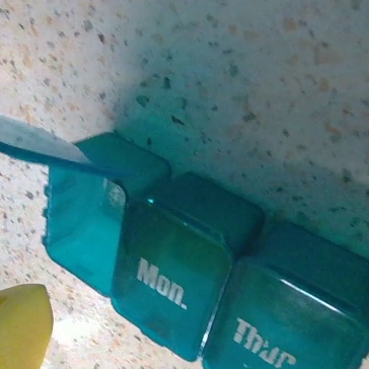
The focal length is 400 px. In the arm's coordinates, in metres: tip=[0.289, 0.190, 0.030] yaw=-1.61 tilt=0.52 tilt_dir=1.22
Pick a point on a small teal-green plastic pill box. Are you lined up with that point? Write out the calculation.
Small teal-green plastic pill box: at (203, 284)
Where the gripper would land: (210, 303)
Offset right in the picture ~ -0.001 m
Offset up in the picture ~ 0.006 m
Picture right, in the arm's axes = (cos(yaw), sin(yaw)) = (cos(-1.61), sin(-1.61)) = (-0.039, -0.999)
Picture up, in the arm's axes = (-sin(yaw), cos(yaw)) = (0.999, -0.039)
Move = offset right * picture right + offset up * picture up = -0.001 * (-0.039, -0.999) + 0.006 * (0.999, -0.039) = (0.006, 0.001) m
Target = tip + move = (0.289, 0.190) + (0.006, 0.001) = (0.295, 0.191) m
Length of the move = sqrt(0.006**2 + 0.001**2) = 0.006 m
Lined up (within 0.02 m)? 0.006 < 0.02, so yes
